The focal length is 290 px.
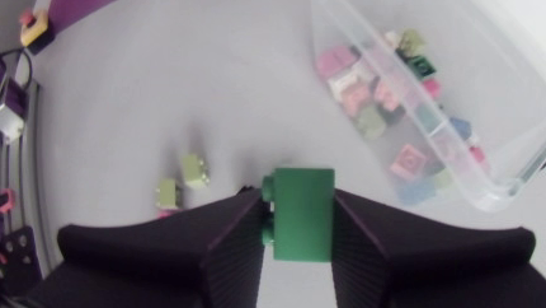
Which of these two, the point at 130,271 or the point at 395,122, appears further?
the point at 395,122

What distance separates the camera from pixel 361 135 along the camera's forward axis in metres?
0.345

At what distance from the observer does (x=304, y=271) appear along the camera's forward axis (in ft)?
0.971

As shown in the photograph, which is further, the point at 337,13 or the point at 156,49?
the point at 156,49

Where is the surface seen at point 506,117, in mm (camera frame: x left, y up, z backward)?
(-271, 34, -256)

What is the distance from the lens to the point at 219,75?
0.398m

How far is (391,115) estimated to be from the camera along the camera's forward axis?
232 mm

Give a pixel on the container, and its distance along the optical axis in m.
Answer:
[516,70], 0.220 m

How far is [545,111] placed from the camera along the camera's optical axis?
20.0 centimetres

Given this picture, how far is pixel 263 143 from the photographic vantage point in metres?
0.355

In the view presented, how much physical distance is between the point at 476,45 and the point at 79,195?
548 mm

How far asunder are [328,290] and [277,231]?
0.229m

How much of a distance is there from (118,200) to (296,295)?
0.803ft

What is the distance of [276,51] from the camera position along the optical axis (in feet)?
1.342

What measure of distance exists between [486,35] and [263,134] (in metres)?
0.296

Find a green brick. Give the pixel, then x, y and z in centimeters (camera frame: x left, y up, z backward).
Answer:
[301, 213], at (-1.0, -2.1, -10.0)

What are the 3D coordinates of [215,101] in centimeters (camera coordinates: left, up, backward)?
(7.9, 7.0, -38.2)

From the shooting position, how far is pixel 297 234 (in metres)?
0.100

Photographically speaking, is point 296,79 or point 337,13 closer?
point 337,13
